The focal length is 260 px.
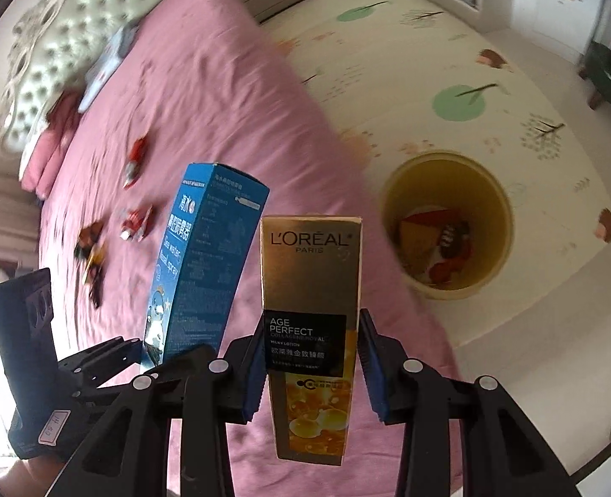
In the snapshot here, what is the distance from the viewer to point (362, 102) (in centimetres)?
81.6

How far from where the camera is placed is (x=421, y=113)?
2.391 ft

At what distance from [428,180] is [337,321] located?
56.0cm

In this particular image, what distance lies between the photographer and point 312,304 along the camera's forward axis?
0.097 meters

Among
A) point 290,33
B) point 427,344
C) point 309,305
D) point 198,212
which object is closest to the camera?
point 309,305

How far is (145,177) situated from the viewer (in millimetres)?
411

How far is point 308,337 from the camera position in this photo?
0.099 metres

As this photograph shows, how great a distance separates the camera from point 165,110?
0.424 meters

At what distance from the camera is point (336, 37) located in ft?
2.972

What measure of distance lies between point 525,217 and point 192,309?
0.848 meters

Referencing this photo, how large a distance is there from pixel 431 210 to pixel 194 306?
0.680 m

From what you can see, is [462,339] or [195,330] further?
[462,339]

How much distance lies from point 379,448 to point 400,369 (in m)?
0.198

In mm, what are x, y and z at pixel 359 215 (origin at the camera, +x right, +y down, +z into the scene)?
(57, -35, 269)

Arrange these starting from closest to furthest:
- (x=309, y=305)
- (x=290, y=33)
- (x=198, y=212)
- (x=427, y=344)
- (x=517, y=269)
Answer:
1. (x=309, y=305)
2. (x=198, y=212)
3. (x=427, y=344)
4. (x=517, y=269)
5. (x=290, y=33)

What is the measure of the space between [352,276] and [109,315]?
1.863 ft

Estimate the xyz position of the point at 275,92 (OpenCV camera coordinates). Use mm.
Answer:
(-46, -229, 330)

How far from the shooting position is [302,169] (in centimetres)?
28.7

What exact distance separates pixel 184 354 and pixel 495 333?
0.777 m

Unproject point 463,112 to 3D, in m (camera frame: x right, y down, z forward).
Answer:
(0.526, -0.461, 0.669)

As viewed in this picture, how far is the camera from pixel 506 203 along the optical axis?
0.385 m

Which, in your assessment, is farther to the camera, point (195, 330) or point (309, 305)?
point (195, 330)

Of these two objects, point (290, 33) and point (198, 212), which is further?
point (290, 33)
